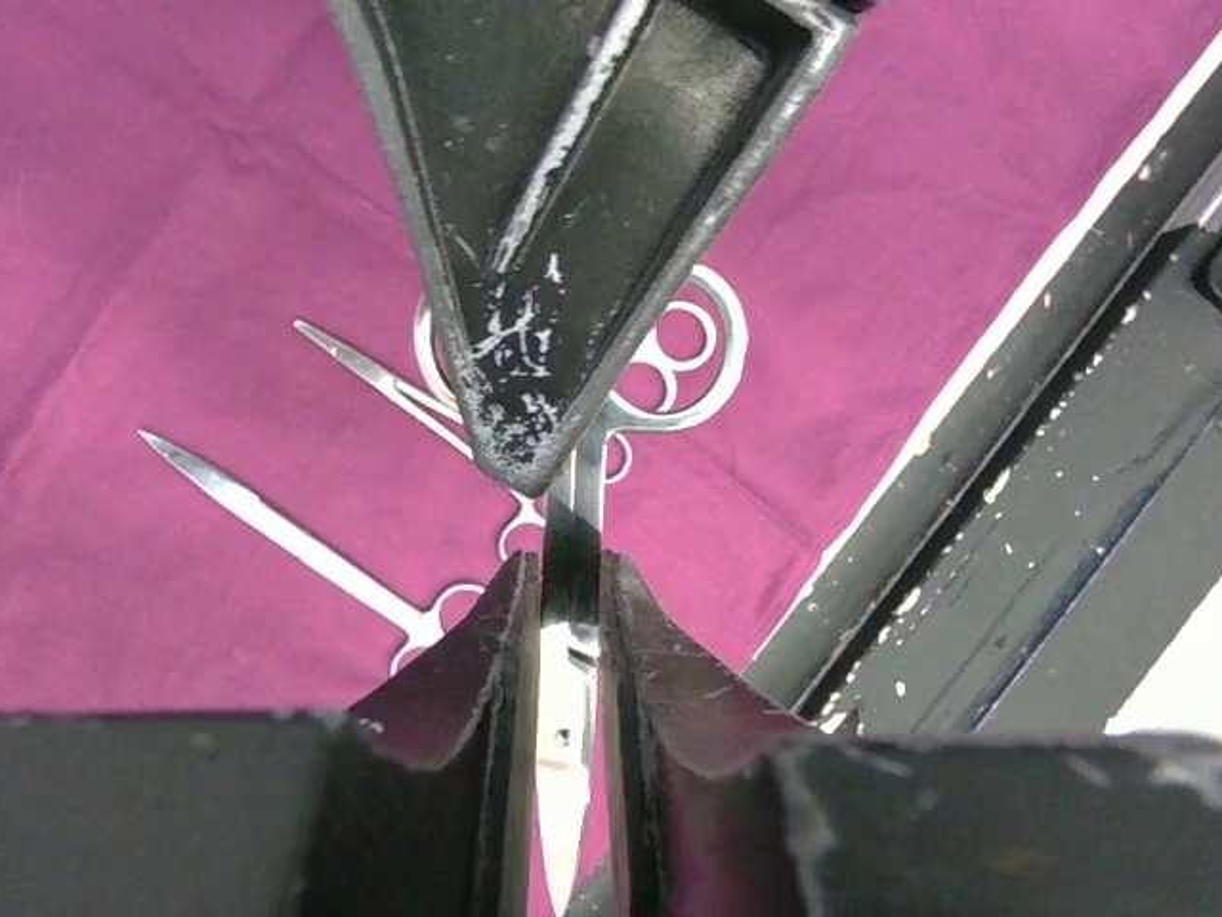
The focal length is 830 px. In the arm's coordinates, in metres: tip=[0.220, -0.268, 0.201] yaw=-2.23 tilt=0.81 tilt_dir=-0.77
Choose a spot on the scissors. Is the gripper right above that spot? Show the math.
Scissors: pixel (379, 593)
Where the gripper would land: (569, 565)
Offset right in the image ≈ -0.056 m
Offset up in the image ≈ -0.046 m
Image right, in the arm's axes = (cos(yaw), sin(yaw)) = (cos(-2.23), sin(-2.23)) = (-0.612, -0.790)
Image up, in the arm's axes = (-sin(yaw), cos(yaw)) = (0.790, -0.612)
Move = offset right × image right + offset up × image up = -0.056 × (-0.612, -0.790) + (-0.046) × (0.790, -0.612) = (-0.002, 0.072) m
Goal = tip + move = (0.220, -0.268) + (-0.002, 0.072) = (0.218, -0.196) m
Length of the move = √((-0.002)² + 0.072²) = 0.072 m
Lined up (within 0.02 m)? 0.072 ≥ 0.02, so no
